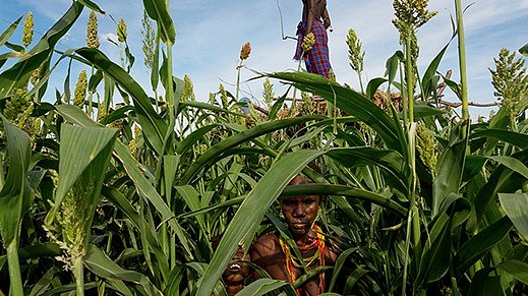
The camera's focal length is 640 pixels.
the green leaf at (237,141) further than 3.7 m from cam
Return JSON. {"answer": false}
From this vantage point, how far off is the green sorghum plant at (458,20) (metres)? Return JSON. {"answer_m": 2.34}
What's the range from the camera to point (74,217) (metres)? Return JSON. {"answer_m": 2.05}
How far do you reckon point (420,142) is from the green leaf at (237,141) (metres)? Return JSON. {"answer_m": 0.69}
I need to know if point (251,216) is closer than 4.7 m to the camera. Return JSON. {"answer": true}
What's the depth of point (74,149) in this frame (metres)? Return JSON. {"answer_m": 2.06}
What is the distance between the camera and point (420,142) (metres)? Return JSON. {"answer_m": 2.33}
